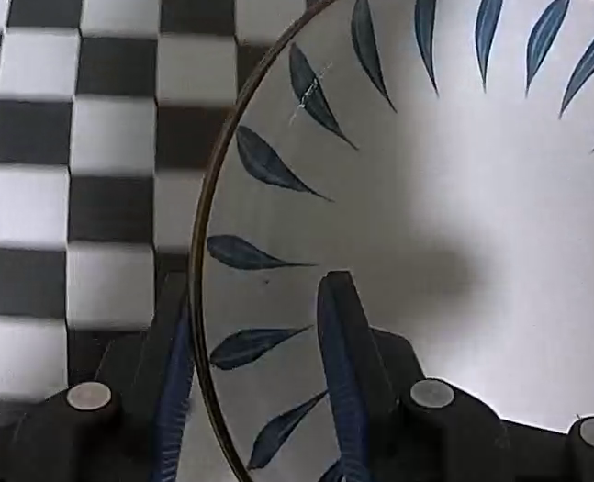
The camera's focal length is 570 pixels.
Input: How far back from the lens is the surface at [274, 475]? Tell me briefly.
Output: Estimated at 12.1 cm.
Input: the surface at [403, 355] further from lens than the surface at [237, 194]
Output: Nope.
Input: What's the depth to the surface at [96, 308]? Tell me briefly.
Output: Maybe 25.5 cm.
Input: How far is the surface at [232, 386] from me, looking through this camera? Tell me briefly.
Output: Depth: 12.0 cm.
Input: what's the real distance the surface at [236, 322] to the surface at [283, 123]
Tell me briefly.
Output: Estimated: 4.6 cm.
